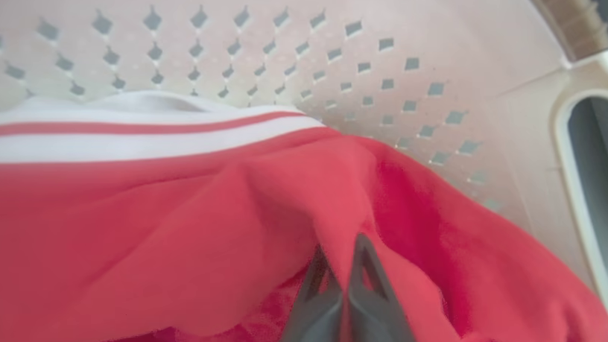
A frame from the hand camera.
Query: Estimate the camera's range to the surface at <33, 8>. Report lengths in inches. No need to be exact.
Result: 5 in
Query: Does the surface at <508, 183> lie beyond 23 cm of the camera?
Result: no
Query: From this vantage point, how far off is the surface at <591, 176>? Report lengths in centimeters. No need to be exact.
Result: 26 cm
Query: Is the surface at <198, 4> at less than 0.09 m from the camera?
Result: no
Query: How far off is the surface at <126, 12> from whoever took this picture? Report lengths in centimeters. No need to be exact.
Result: 13 cm
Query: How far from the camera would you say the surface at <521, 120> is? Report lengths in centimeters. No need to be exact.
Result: 11 cm
